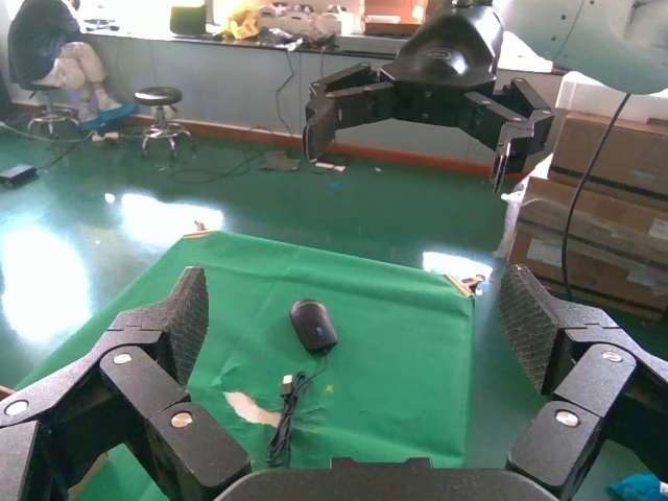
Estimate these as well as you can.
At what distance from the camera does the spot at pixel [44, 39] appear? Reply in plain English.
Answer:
Looks like 11.0 ft.
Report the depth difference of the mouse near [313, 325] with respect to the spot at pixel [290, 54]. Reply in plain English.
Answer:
Just about -9.0 ft.
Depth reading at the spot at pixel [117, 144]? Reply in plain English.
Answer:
Approximately 12.4 ft.
